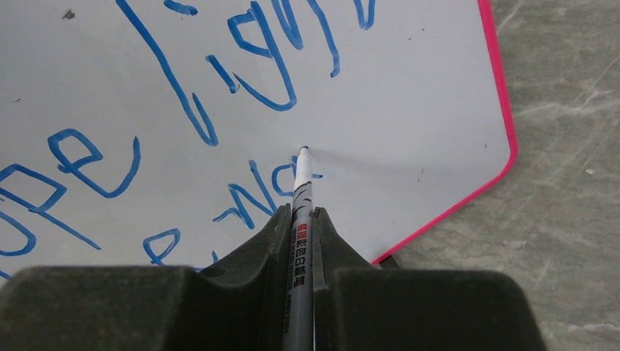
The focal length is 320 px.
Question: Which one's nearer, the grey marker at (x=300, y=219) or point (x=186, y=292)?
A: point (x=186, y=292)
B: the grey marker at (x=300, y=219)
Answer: A

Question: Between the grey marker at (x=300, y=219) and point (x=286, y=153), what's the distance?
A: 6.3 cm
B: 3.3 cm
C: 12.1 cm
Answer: A

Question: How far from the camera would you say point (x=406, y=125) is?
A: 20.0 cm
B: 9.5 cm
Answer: A

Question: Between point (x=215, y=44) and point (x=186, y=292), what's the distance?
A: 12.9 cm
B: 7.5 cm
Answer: A

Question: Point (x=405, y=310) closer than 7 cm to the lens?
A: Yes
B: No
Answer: A

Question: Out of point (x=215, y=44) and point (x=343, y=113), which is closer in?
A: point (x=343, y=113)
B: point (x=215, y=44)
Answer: B

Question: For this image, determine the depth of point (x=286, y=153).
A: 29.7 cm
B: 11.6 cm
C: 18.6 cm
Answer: C

